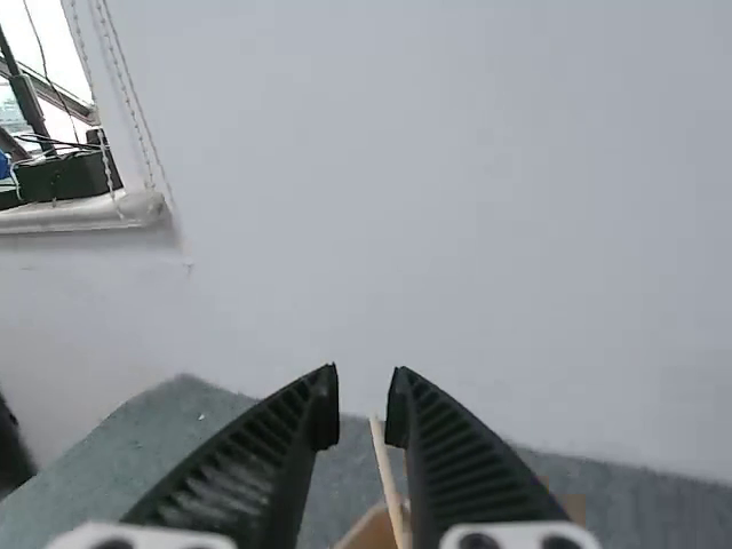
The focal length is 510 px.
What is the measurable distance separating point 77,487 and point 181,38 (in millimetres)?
479

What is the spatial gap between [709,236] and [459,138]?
200 millimetres

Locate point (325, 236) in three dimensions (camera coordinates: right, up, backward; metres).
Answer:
(-0.054, 0.041, -0.538)

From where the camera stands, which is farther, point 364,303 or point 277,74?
point 364,303

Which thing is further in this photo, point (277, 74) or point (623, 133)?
point (277, 74)

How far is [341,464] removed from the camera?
0.50 m

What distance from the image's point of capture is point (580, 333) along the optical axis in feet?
1.50

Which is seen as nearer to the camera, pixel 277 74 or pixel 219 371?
pixel 277 74

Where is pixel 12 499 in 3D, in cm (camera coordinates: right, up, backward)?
(-39.3, -24.1, -55.1)

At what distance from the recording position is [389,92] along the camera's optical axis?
439mm

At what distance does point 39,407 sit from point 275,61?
925 mm

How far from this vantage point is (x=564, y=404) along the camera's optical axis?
0.50 m

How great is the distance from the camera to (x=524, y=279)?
45.9 centimetres

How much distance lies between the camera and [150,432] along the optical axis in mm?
617

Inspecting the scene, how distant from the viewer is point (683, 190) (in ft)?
1.21

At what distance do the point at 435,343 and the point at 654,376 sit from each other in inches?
7.88

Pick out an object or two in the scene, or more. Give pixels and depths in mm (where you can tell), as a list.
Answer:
- plain white wall [479, 172]: 434 mm
- window [40, 109]

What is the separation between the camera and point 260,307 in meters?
0.63
